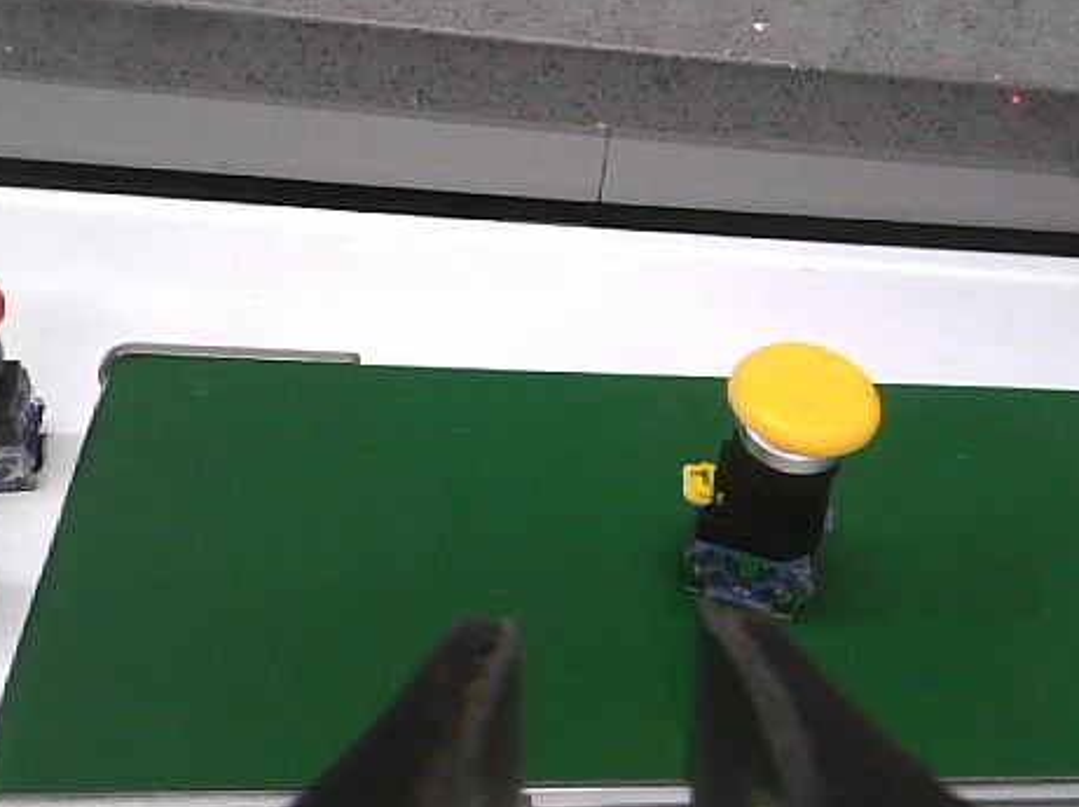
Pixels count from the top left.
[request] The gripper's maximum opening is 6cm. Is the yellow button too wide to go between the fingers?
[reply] No
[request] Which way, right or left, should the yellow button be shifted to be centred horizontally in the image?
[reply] Left
